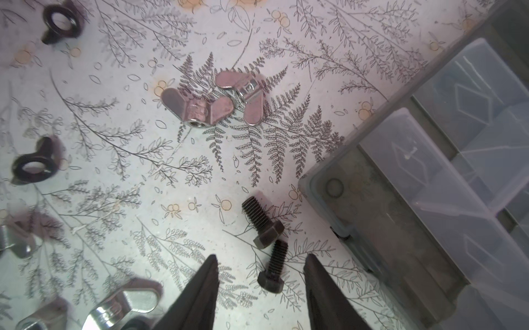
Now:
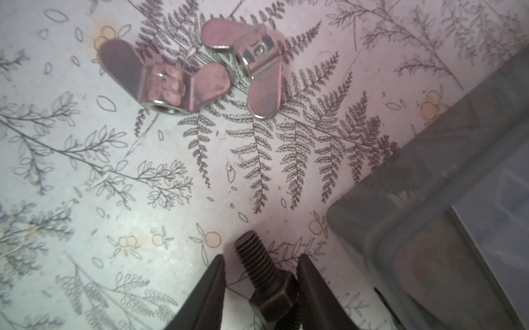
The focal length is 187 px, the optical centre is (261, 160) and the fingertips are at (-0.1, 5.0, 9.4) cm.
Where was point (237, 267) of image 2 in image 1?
[242, 223]
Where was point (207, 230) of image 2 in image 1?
[222, 199]
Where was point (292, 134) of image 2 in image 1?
[274, 135]
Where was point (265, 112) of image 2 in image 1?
[254, 122]
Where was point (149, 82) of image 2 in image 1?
[188, 109]
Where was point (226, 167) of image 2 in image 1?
[233, 158]
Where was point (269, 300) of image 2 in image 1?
[265, 232]
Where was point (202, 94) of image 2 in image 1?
[217, 114]
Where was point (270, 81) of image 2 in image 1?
[257, 104]
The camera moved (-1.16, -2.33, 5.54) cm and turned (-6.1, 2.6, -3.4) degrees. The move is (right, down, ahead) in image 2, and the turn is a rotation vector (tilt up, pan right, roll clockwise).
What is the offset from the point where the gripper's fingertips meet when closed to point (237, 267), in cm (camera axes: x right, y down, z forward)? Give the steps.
Same point in image 1: (242, 223)
Lens distortion: small
Without the rotation = (242, 223) rotated by (6.1, -2.6, 3.4) degrees = (231, 200)
Disparity in y = 200 − 267 = -67 px
Pixels from centre = 200 − 160 = 40 px
Depth = (focal length × move down − pixels from centre × move ahead) ÷ disparity = (187 × (-2.33) − 40 × 5.54) ÷ (-67) = (-435.71 − 221.6) ÷ (-67) = -657.31 ÷ (-67) = 9.8 cm
Right of the camera ≈ -1.3 cm
Down from the camera ≈ 5.3 cm
From the fingertips = (right, down, depth) − fingertips = (-1.3, 5.3, 9.8) − (-0.1, 5.0, 9.4) = (-1.2, 0.3, 0.4) cm
Is that point where the fingertips would close? yes
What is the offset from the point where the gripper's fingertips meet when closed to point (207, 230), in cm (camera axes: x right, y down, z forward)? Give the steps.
Same point in image 1: (222, 199)
Lens distortion: small
Without the rotation = (222, 199) rotated by (6.1, -2.6, 3.4) degrees = (212, 176)
Disparity in y = 176 − 230 = -54 px
Pixels from centre = 176 − 160 = 16 px
Depth = (focal length × move down − pixels from centre × move ahead) ÷ disparity = (187 × (-2.33) − 16 × 5.54) ÷ (-54) = (-435.71 − 88.64) ÷ (-54) = -524.35 ÷ (-54) = 9.7 cm
Right of the camera ≈ -2.8 cm
Down from the camera ≈ 3.4 cm
From the fingertips = (right, down, depth) − fingertips = (-2.8, 3.4, 9.7) − (-0.1, 5.0, 9.4) = (-2.7, -1.6, 0.3) cm
Is that point where the fingertips would close? maybe
